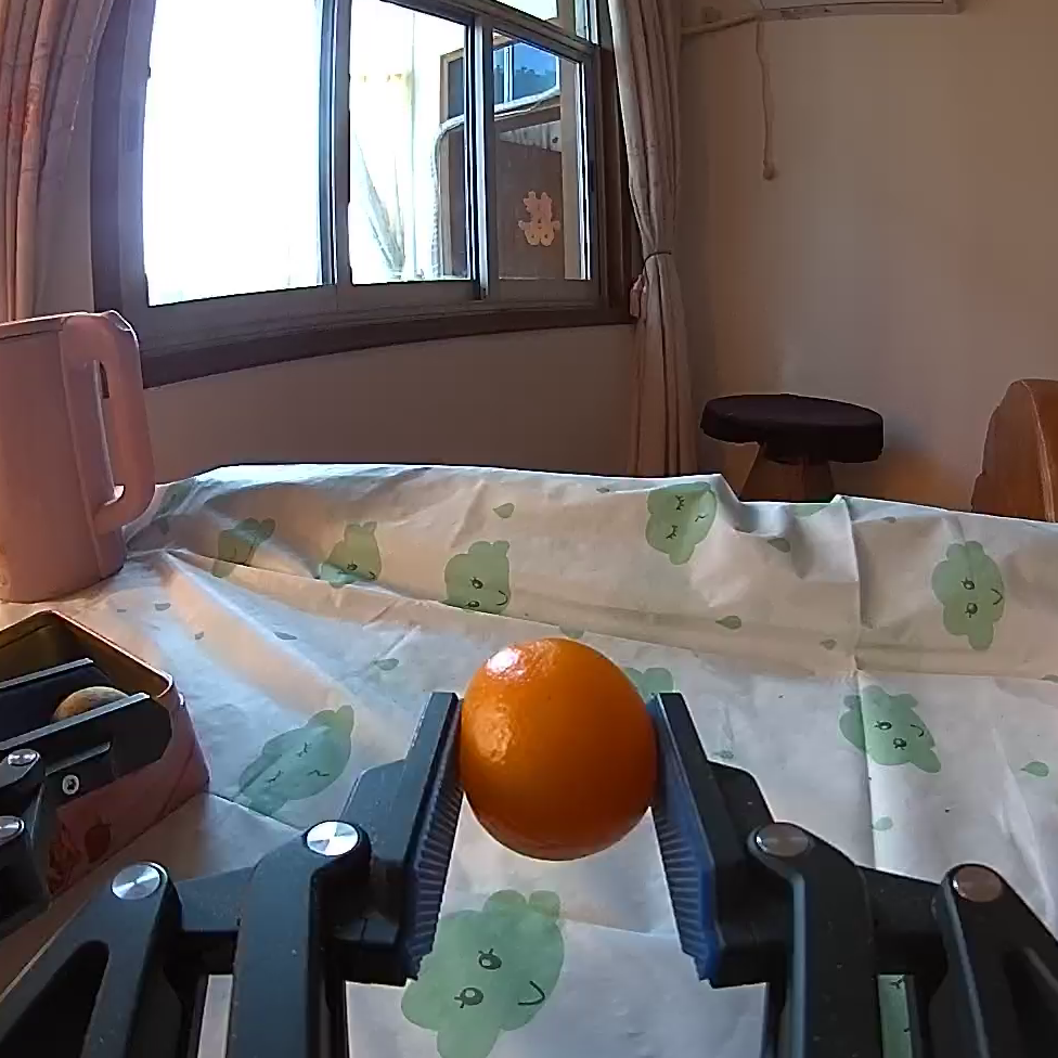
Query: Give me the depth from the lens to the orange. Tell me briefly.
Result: The orange sits about 0.099 m away.
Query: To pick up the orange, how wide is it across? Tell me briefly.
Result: Looks like 0.032 m.
